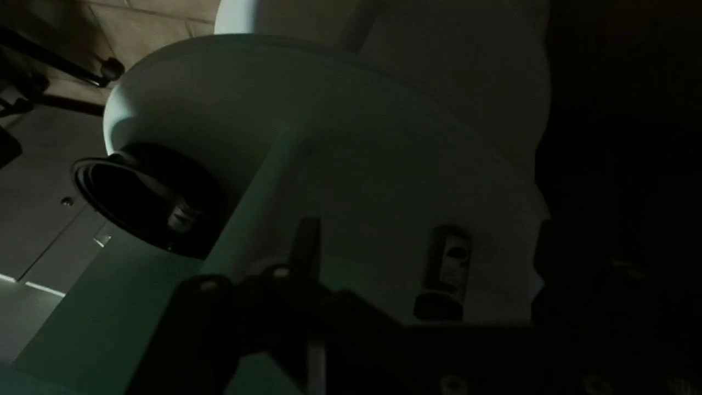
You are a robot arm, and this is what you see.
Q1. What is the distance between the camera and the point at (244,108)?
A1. Approx. 355 millimeters.

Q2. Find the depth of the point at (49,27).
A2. Approx. 1278 millimeters.

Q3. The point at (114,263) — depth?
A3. Approx. 524 millimeters.

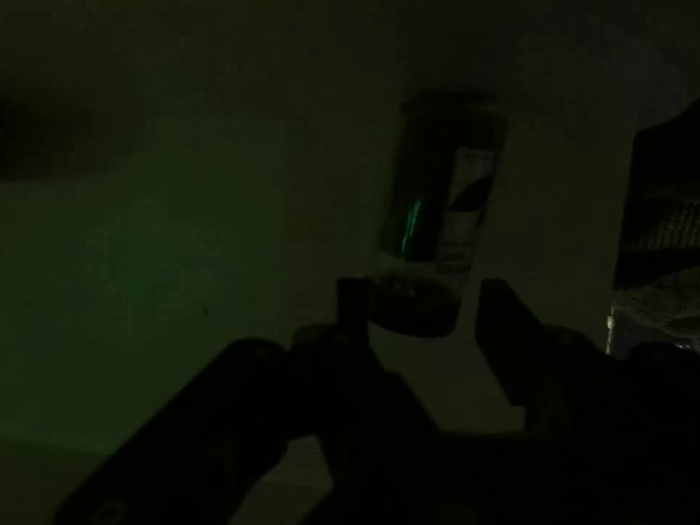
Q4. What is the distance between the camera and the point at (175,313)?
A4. Approx. 350 millimeters.

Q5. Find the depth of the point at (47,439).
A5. Approx. 375 millimeters.

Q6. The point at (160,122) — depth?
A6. Approx. 333 millimeters.

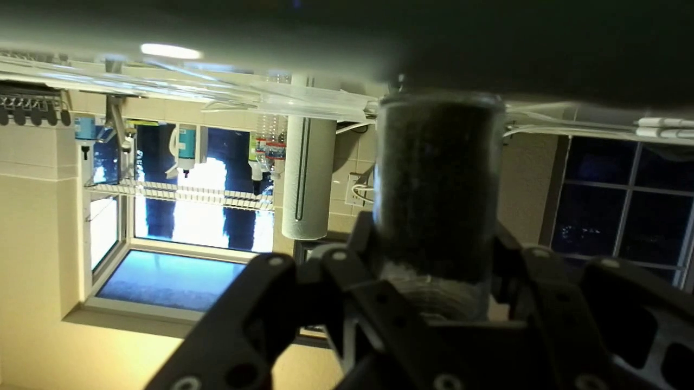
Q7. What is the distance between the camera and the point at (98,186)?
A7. Approx. 1844 millimeters.

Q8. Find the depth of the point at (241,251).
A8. Approx. 2150 millimeters.

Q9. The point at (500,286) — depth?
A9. Approx. 150 millimeters.

